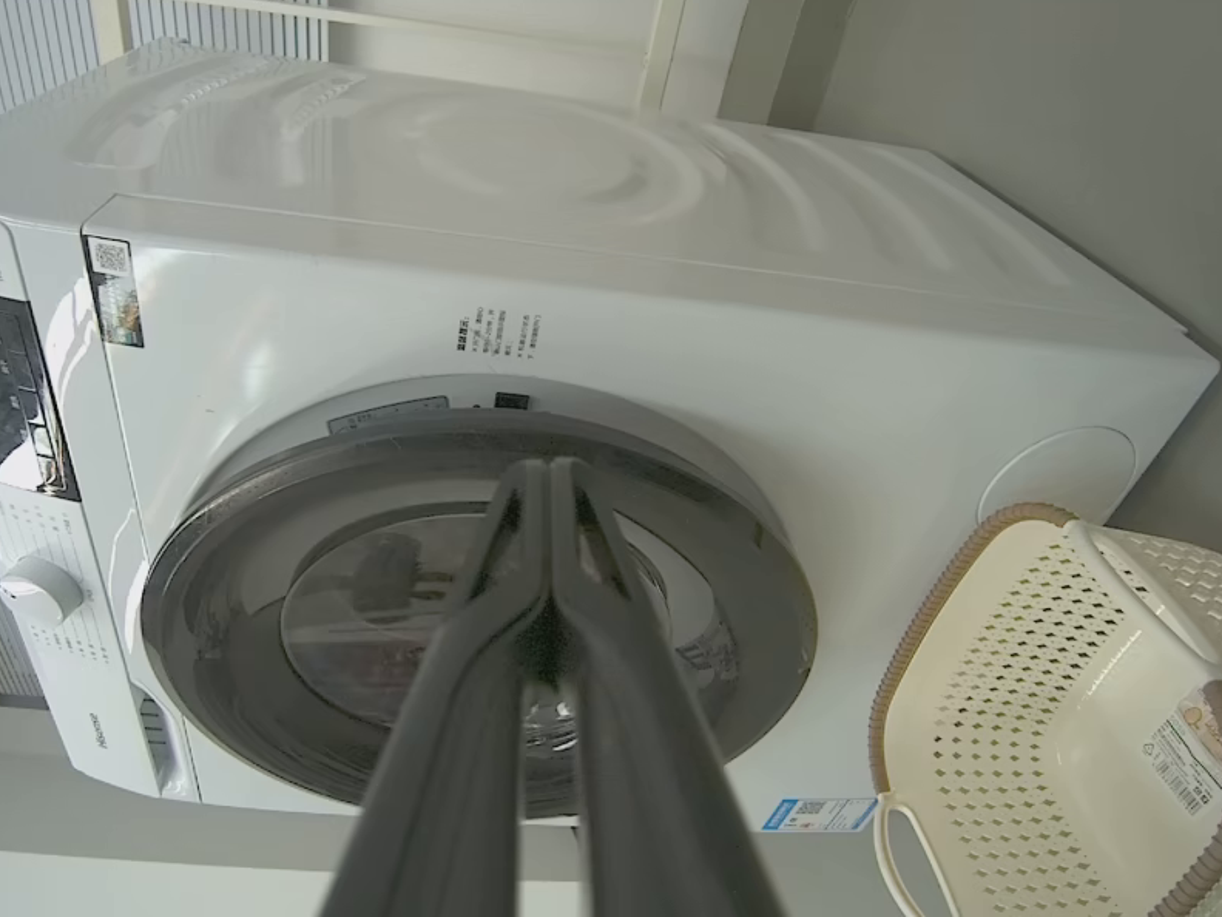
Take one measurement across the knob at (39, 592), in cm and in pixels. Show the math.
Real span ≈ 5.4 cm
Edge pixels: (12, 565), (64, 617)
Span in the image = sqrt((64 - 12)^2 + (617 - 565)^2) = 74 px
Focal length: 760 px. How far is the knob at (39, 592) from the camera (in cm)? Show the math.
Depth = focal length * real span / span in the image = 760 * 5.4 / 74 = 55.5 cm
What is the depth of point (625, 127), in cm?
76.0
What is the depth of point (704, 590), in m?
0.531
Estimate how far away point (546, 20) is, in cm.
129.7
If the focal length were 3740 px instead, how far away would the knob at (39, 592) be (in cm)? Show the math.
Depth = focal length * real span / span in the image = 3740 * 5.4 / 74 = 272.9 cm
